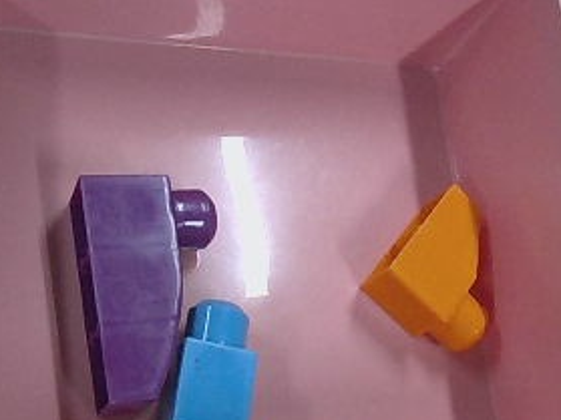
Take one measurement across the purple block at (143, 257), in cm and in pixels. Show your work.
Physical size ≈ 9.6 cm
Opposite edges: (143, 175), (143, 404)
Size in pixels = 404 - 175 = 229 px
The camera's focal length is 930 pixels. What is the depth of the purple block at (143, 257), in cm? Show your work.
Depth = focal length × physical size / size in pixels = 930 × 9.6 / 229 = 39.0 cm
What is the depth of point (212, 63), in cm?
45.8
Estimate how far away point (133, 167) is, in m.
0.427
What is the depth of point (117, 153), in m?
0.425
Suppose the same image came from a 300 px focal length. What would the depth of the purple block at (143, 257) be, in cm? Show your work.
Depth = focal length × physical size / size in pixels = 300 × 9.6 / 229 = 12.6 cm
